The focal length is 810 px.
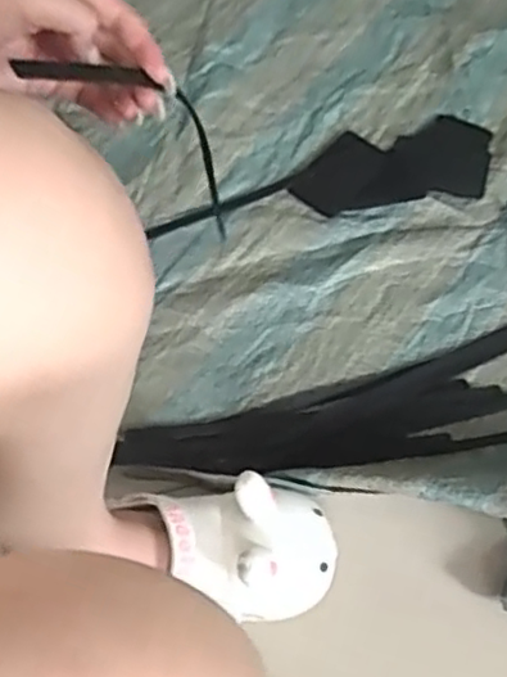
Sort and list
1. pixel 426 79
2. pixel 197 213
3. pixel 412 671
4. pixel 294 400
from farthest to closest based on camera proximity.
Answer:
pixel 426 79
pixel 197 213
pixel 294 400
pixel 412 671

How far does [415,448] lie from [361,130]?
389 millimetres

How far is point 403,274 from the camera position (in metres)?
0.822

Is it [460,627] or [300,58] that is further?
[300,58]

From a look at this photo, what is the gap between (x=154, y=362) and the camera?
2.470ft

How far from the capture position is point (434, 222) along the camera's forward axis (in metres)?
0.860

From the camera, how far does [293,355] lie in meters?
0.762

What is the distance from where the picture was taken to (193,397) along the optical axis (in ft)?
2.418

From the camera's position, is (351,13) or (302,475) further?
(351,13)

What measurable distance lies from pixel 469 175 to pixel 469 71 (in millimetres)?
163

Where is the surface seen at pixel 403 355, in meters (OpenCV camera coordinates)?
(0.144, 0.017, 0.770)

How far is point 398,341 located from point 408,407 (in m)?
0.078

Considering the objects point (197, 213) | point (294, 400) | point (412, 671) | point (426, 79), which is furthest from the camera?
point (426, 79)

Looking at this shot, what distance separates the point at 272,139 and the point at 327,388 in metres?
0.320

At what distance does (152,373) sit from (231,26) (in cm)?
46.8

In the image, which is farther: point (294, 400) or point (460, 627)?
point (294, 400)

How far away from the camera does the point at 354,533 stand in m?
0.672

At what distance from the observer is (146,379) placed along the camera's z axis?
74.7 cm

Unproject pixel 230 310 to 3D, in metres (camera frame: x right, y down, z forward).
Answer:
(-0.022, -0.026, 0.783)

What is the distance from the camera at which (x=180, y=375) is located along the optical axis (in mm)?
747

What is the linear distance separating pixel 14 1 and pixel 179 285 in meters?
0.436

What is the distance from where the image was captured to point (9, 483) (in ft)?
1.047

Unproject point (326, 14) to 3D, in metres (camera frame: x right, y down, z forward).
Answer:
(0.090, -0.391, 1.020)
